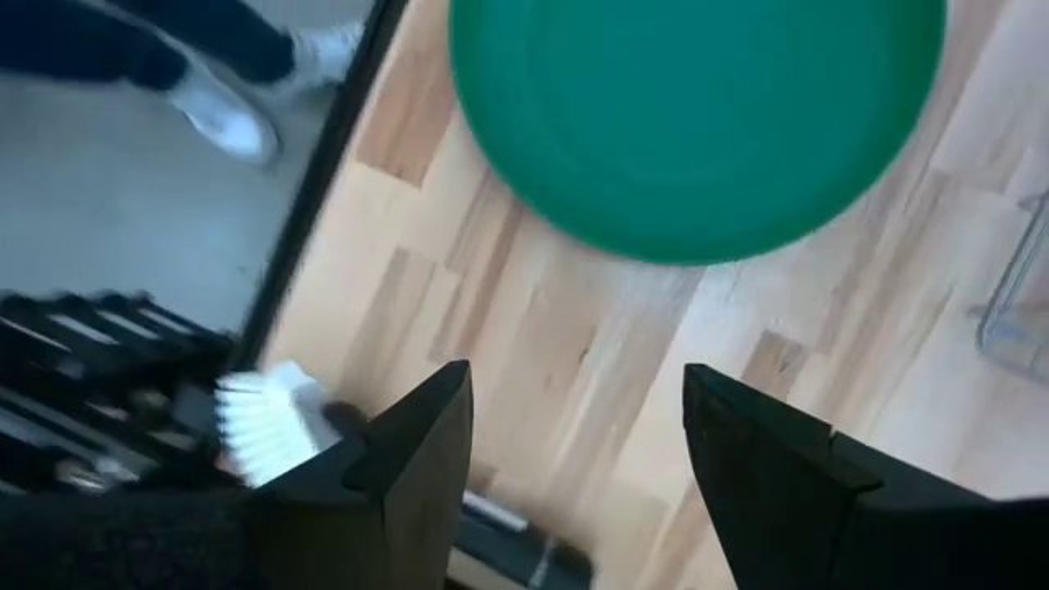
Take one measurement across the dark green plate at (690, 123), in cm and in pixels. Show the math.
True size: about 23.2 cm
Edge pixels: (474, 131), (908, 131)
Size in pixels = 908 - 474 = 434 px
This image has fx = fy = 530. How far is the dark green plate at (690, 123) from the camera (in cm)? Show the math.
Distance = focal length * true size / size in pixels = 530 * 23.2 / 434 = 28.3 cm
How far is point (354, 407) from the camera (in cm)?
31.9
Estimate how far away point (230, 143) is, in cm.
100.7
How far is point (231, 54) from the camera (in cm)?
89.7
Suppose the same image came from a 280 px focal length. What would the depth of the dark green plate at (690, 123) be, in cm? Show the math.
Distance = focal length * true size / size in pixels = 280 * 23.2 / 434 = 15.0 cm
